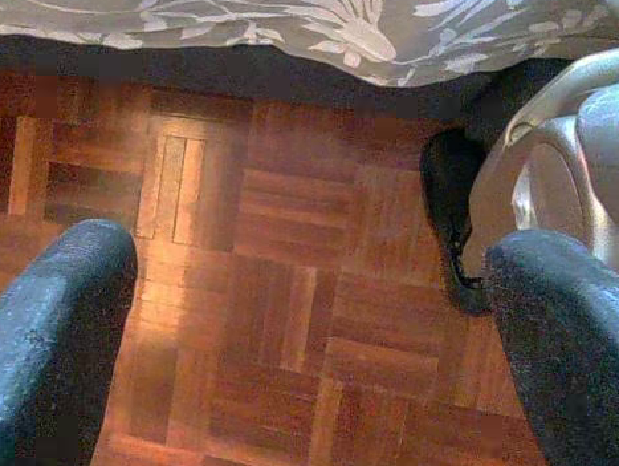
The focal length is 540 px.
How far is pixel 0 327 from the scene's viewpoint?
0.204ft

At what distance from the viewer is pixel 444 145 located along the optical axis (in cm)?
59.7

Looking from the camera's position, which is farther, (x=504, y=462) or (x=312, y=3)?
(x=504, y=462)

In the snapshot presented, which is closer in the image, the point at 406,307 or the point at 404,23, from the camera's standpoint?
the point at 404,23

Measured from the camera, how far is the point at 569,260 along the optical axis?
86 millimetres

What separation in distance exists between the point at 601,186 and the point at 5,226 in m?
0.702

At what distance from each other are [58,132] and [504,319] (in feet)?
2.257

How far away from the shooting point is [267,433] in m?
0.673

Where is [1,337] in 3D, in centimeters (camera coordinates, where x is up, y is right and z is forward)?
(-1.3, -3.7, 6.1)

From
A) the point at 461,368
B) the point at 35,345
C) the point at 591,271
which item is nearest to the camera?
the point at 35,345

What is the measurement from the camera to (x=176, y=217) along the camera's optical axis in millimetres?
661

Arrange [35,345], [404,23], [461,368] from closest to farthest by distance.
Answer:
1. [35,345]
2. [404,23]
3. [461,368]

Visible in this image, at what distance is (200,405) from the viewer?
0.679 m

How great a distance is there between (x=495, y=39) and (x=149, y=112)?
0.462 m

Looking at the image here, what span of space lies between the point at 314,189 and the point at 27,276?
1.885ft

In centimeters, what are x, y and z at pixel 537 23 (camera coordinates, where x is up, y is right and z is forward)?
(11.4, 12.3, 29.4)

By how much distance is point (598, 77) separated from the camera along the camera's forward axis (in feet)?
0.849

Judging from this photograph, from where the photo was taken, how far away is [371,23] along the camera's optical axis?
300mm

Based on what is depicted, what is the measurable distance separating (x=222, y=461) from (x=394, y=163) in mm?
434

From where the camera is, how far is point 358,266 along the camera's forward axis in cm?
64.7

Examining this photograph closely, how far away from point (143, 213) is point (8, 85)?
9.84 inches

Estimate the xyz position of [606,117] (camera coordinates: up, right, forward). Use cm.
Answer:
(4.5, 11.5, 21.2)

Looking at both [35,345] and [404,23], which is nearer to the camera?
[35,345]
